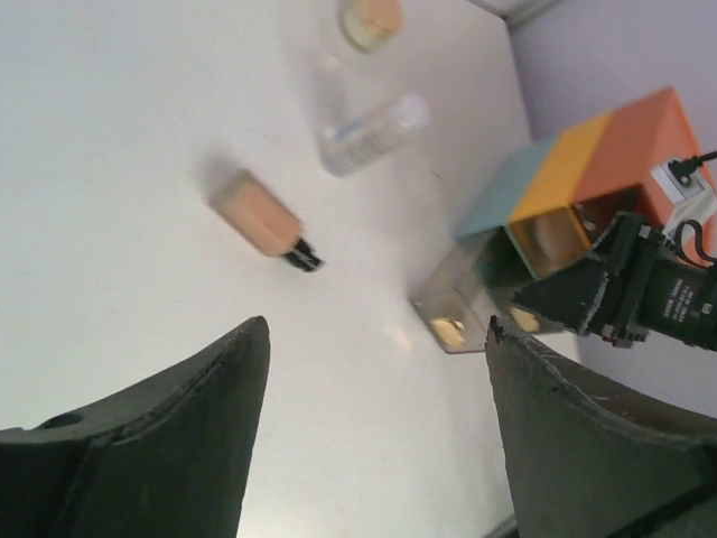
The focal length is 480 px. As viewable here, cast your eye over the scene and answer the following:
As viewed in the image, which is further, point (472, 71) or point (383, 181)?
point (472, 71)

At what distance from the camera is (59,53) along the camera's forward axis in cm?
34.3

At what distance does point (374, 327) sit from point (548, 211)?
0.216 metres

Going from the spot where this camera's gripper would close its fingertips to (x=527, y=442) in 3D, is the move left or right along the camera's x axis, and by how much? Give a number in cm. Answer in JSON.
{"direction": "right", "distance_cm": 3.2}

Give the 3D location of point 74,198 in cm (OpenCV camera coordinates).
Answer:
(-18.9, -4.7, 32.9)

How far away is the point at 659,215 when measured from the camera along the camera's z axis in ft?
1.341

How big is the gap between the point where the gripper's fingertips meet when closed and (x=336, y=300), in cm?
30.4

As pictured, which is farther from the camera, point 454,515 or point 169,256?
point 454,515

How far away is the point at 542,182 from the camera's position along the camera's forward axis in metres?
0.552

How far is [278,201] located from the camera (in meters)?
0.396

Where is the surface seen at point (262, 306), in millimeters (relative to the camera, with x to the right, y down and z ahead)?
(-79, 31, 403)

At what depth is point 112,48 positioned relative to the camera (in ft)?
1.206

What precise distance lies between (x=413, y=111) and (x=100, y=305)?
0.914ft

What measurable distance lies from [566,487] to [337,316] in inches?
14.57

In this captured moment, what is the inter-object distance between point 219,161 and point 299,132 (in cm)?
9.4

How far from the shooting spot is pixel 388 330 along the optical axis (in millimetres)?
486

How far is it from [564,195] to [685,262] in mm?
159

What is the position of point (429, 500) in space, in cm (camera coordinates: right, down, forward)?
(7.1, 23.1, 47.5)

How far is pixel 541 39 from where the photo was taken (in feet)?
2.594

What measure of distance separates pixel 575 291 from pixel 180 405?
353mm

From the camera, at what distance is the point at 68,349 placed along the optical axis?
0.310 metres

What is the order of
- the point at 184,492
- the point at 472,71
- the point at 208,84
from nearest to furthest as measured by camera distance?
the point at 184,492, the point at 208,84, the point at 472,71

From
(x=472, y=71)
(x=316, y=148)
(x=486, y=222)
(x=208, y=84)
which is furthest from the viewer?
(x=472, y=71)

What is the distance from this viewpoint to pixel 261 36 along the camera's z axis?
46.0 cm

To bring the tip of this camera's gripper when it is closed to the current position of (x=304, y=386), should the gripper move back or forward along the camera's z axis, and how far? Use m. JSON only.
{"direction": "forward", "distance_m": 0.262}

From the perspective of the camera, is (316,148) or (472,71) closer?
(316,148)

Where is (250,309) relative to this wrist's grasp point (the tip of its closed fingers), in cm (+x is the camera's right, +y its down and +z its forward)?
(-9.3, 1.5, 24.6)
